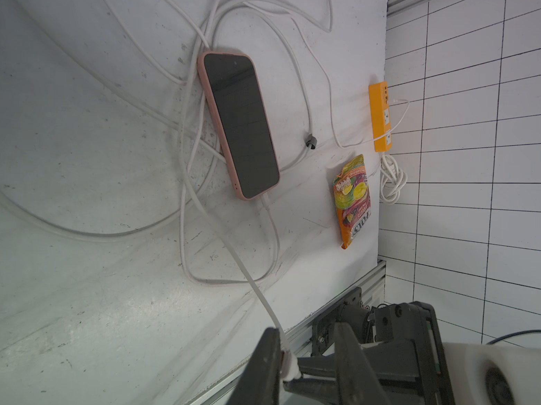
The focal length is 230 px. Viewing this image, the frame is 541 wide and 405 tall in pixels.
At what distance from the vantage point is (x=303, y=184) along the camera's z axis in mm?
387

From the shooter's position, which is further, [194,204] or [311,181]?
[311,181]

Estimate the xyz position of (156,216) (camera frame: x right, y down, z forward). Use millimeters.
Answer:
(-103, 13, 228)

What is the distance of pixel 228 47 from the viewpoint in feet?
0.893

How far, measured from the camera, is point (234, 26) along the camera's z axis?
275 millimetres

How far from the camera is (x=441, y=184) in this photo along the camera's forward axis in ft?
1.857

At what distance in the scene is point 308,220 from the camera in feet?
1.324

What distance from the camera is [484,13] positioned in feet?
1.623

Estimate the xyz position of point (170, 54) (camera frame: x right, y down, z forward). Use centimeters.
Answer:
(-9.1, -12.8, 22.7)

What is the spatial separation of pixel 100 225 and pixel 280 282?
242 mm

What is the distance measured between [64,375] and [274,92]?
0.335 m

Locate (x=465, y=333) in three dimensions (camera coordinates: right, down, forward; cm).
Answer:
(49.8, 31.4, 53.7)

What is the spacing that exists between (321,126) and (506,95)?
460mm

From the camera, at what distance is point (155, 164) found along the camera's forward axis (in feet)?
0.734

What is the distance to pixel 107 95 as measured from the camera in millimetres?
197

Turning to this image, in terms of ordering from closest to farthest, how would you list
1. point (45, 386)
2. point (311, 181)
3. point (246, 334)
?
point (45, 386), point (246, 334), point (311, 181)

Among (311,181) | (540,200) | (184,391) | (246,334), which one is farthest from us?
(540,200)

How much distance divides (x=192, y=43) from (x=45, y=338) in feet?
0.846

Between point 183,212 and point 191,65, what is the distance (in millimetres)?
137

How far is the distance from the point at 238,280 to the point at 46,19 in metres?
0.264

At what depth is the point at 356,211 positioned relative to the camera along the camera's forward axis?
0.472 meters

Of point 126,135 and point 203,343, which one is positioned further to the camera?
point 203,343

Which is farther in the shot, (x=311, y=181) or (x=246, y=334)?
(x=311, y=181)
